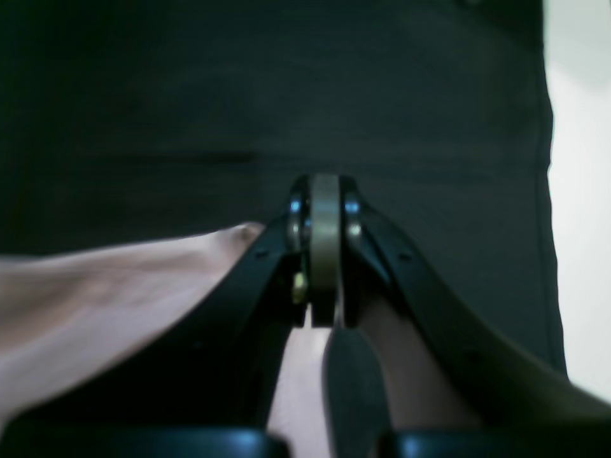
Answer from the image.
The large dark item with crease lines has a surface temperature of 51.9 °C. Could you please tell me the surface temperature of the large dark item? 51.9 °C
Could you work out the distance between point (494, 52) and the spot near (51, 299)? It's about 13 in.
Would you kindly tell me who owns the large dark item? I'm sorry, but the photo can't show who owns it.
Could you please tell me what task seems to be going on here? Handling cloth with a gripper
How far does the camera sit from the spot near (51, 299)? Close to 7 in.
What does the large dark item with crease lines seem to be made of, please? Fabric
